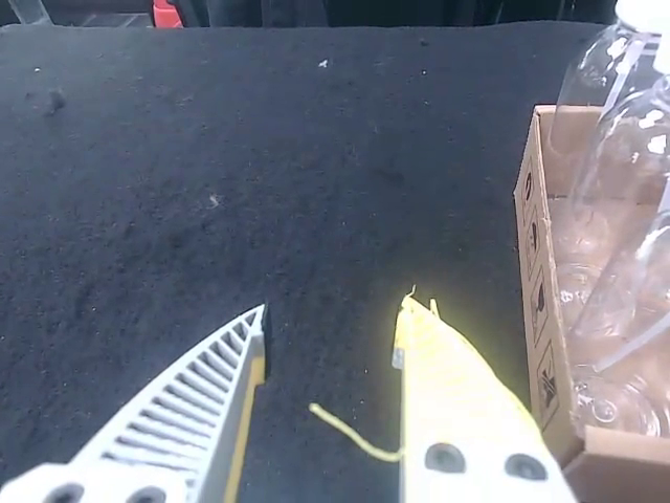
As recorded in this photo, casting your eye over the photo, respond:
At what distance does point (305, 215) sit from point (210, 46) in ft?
0.779

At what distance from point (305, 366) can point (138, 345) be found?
0.081 metres

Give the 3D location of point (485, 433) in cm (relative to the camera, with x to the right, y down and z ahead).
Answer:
(2.8, 3.2, 8.2)

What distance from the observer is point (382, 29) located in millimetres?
397

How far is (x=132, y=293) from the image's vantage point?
0.805 ft

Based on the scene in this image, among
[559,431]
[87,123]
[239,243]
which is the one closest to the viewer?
[559,431]

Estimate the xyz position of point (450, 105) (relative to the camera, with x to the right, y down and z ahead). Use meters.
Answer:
(0.085, -0.094, 0.317)

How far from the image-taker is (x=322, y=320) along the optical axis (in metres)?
0.221

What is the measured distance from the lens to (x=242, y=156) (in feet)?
1.019

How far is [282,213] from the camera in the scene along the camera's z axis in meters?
0.271

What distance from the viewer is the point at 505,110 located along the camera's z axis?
0.307 metres

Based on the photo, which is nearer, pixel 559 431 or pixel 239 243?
pixel 559 431

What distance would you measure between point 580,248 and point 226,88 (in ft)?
0.897

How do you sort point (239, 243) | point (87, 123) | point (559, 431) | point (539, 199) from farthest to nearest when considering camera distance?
1. point (87, 123)
2. point (239, 243)
3. point (539, 199)
4. point (559, 431)

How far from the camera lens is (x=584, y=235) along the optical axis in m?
0.223

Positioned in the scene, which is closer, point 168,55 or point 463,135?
point 463,135

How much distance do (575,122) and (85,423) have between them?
0.796ft

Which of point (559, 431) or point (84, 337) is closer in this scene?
point (559, 431)

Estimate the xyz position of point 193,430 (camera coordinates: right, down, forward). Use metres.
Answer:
(-0.022, 0.031, 0.080)

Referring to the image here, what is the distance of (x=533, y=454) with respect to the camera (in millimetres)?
77

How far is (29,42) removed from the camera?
482 millimetres

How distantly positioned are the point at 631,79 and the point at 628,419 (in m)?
0.121

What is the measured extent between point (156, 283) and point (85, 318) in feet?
0.122
